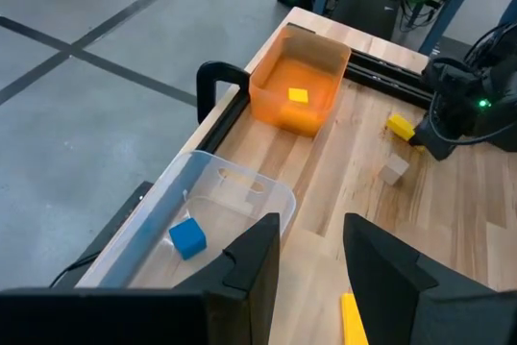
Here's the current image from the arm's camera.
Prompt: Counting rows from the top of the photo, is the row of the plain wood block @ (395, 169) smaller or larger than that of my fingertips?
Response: smaller

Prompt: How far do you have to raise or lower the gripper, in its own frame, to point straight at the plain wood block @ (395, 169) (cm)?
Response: down 9.0 centimeters

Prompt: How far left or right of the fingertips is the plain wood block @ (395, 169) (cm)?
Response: right 14.2 centimeters

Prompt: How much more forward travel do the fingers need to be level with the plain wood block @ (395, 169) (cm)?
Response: 32.6 centimeters

